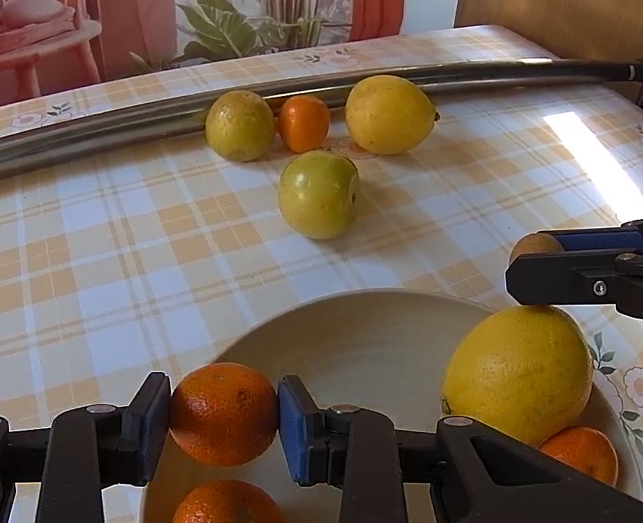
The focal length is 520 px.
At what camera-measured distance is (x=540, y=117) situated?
49.1 centimetres

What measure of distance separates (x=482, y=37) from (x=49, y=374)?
2.248ft

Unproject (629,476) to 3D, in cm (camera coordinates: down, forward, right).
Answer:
(9.6, 19.5, 14.8)

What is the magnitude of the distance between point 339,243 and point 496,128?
0.236 m

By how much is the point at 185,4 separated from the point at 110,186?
555 mm

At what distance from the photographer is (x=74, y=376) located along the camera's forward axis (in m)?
0.233

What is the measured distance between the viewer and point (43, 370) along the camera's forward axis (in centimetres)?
23.2

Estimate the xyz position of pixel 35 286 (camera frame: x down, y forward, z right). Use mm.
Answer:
(15, 269, -165)

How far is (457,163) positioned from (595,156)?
6.64 inches

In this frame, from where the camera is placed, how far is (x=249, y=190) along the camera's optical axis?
35.3 cm

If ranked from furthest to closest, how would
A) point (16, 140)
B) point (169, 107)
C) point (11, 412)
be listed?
point (169, 107) → point (16, 140) → point (11, 412)

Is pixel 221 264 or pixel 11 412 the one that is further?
pixel 221 264

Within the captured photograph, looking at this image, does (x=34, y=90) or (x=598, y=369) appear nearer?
(x=598, y=369)

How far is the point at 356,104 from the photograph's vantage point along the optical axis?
373 mm

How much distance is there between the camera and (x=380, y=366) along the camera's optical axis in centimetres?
24.7

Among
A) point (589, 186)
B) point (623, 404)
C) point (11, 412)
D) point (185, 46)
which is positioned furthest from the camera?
point (185, 46)

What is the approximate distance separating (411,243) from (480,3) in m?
0.648

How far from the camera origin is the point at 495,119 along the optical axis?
47.1 centimetres

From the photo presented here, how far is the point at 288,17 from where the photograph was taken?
842 millimetres

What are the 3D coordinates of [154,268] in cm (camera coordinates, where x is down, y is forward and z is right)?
(0.4, 29.2, -9.7)

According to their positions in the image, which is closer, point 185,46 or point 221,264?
point 221,264

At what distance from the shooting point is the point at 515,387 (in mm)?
193
